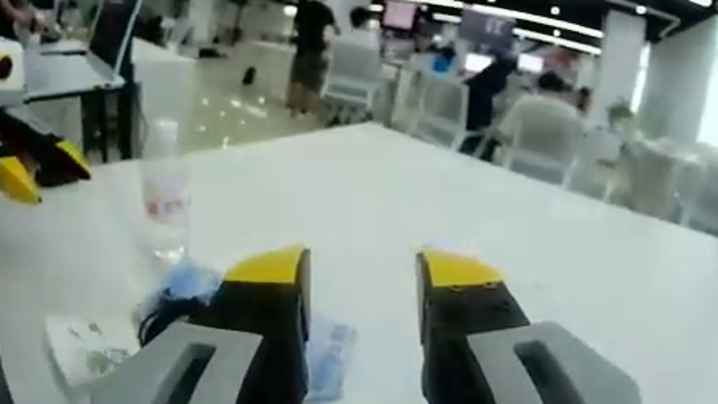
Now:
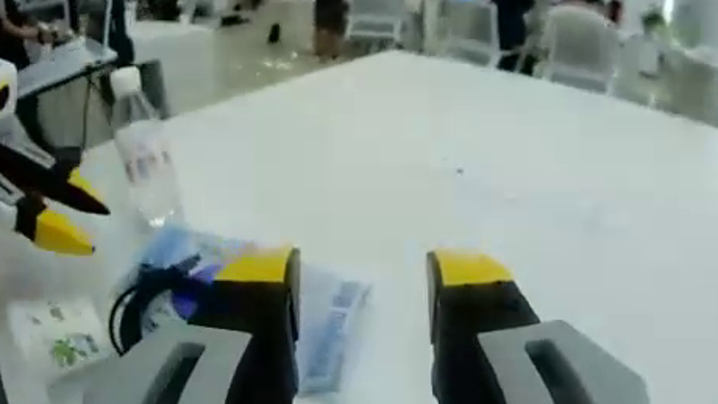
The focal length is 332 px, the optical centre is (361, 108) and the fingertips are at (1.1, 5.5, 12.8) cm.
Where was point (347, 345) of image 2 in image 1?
[343, 368]
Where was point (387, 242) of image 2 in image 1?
[370, 296]
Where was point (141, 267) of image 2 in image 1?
[163, 294]
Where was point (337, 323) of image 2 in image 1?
[334, 353]
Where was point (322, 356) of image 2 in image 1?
[322, 376]
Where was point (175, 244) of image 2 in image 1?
[191, 278]
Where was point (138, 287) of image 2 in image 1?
[159, 312]
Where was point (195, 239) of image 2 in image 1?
[207, 276]
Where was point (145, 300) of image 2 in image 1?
[165, 323]
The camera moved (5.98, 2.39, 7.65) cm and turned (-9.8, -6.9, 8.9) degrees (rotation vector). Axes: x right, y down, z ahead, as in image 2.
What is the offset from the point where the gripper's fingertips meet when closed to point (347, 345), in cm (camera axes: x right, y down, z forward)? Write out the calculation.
Same point in image 1: (343, 368)
Lens distortion: too large to triangulate
Depth ≈ 20.3 cm
Right of the camera ≈ -1.1 cm
Down from the camera ≈ 17.8 cm
Offset = (right, down, depth) − fingertips = (-1.1, 17.8, 20.3) − (1.1, 5.5, 12.8) = (-2.2, 12.3, 7.5) cm
Between the fingers? no
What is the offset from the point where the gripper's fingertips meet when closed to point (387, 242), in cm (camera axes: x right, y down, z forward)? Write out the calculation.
Same point in image 1: (370, 296)
Lens distortion: too large to triangulate
Depth ≈ 31.3 cm
Right of the camera ≈ 2.7 cm
Down from the camera ≈ 13.5 cm
Offset = (right, down, depth) − fingertips = (2.7, 13.5, 31.3) − (1.1, 5.5, 12.8) = (1.6, 8.0, 18.5) cm
Between the fingers? no
